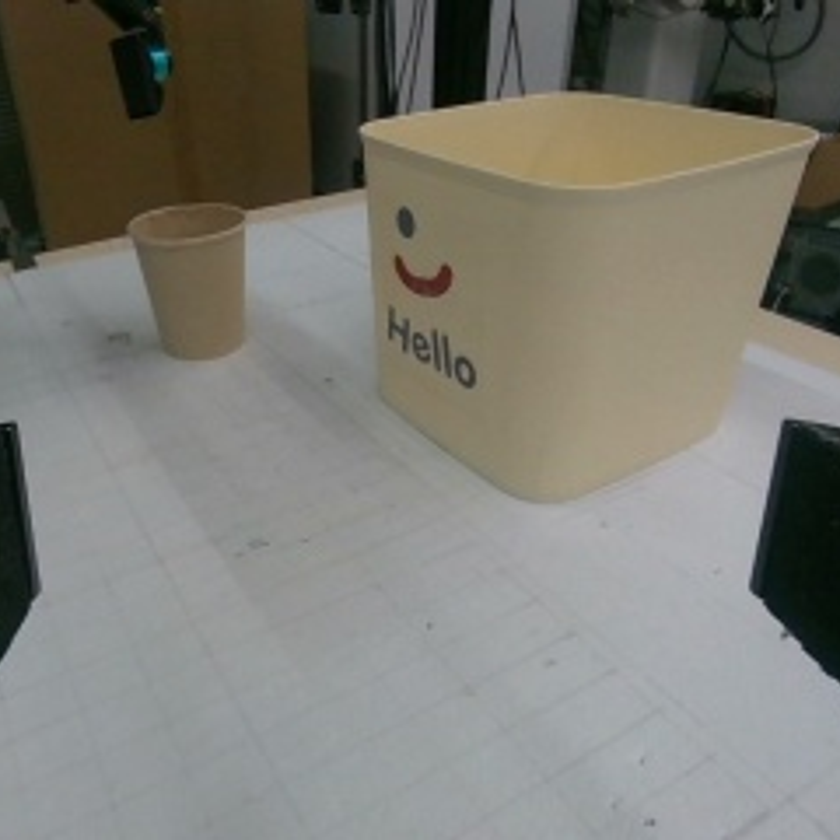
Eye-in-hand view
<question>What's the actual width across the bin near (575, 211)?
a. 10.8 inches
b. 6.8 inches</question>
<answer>b</answer>
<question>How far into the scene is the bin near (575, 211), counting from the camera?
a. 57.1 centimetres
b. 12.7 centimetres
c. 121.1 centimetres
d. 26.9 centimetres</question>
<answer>d</answer>
